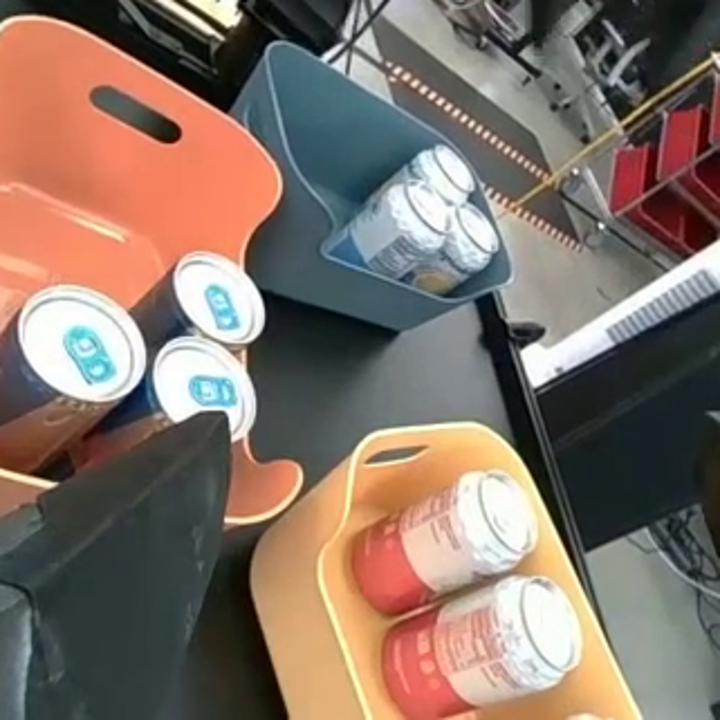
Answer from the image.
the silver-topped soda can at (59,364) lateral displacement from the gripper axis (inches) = 5.3 to the left
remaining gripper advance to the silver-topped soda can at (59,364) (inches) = 6.0
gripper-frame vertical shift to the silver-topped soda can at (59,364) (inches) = 2.2 down
